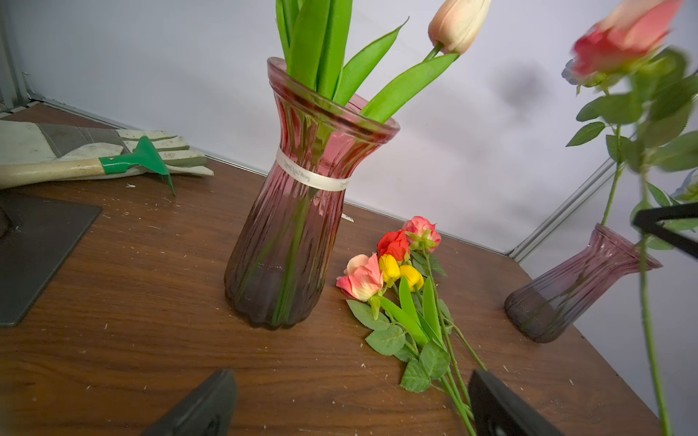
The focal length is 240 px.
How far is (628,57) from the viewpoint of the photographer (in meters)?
0.32

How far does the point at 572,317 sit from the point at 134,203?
0.71 metres

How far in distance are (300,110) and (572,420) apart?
53.8cm

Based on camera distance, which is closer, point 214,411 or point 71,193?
point 214,411

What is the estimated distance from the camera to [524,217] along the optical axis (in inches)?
29.06

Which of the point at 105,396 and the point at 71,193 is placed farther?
the point at 71,193

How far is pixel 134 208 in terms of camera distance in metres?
0.30

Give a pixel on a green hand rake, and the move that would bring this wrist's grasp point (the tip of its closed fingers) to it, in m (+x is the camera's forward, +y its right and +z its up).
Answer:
(139, 158), offset (0.208, -0.260, 0.141)

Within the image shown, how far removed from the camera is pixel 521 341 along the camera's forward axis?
46.2cm

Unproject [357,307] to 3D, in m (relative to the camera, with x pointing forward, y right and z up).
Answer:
(0.316, 0.010, -0.086)

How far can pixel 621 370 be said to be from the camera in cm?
57.4

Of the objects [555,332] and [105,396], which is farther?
[555,332]

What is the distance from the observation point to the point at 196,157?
0.40 metres

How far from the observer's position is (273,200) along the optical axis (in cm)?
19.7

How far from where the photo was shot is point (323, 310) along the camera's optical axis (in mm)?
309

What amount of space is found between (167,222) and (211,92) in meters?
0.25

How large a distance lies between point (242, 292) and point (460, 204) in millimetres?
611

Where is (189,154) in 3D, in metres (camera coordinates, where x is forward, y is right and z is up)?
(0.398, -0.261, 0.125)
